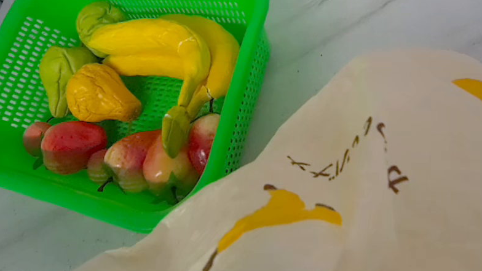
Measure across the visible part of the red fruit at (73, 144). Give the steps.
True span ≈ 5.5 cm
Opposite edges: (71, 122), (77, 171)
Apparent span = √((77 - 71)² + (171 - 122)²) = 49 px
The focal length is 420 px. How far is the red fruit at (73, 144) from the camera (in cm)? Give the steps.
Depth = focal length · true span / apparent span = 420 · 5.5 / 49 = 47.1 cm
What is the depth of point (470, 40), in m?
0.400
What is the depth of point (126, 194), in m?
0.435
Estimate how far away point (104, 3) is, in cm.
53.6
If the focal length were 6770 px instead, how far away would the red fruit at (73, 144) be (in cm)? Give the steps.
Depth = focal length · true span / apparent span = 6770 · 5.5 / 49 = 759.9 cm
